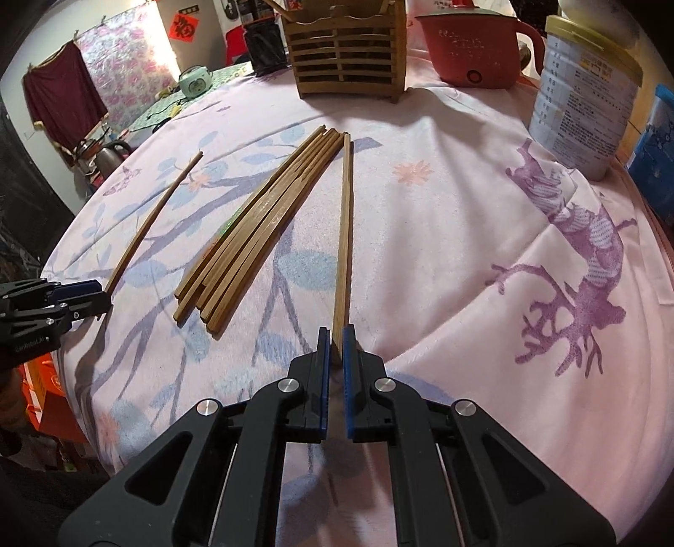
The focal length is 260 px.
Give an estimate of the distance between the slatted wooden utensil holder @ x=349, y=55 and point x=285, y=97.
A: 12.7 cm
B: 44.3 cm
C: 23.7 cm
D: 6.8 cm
A
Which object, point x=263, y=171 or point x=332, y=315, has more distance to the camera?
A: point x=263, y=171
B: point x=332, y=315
A
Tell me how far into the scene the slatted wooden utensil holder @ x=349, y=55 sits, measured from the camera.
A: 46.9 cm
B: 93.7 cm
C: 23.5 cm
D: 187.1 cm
C
